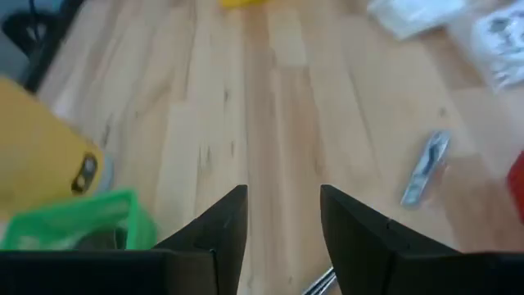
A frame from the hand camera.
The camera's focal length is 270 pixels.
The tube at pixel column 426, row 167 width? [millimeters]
16 mm
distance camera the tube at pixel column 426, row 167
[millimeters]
229 mm
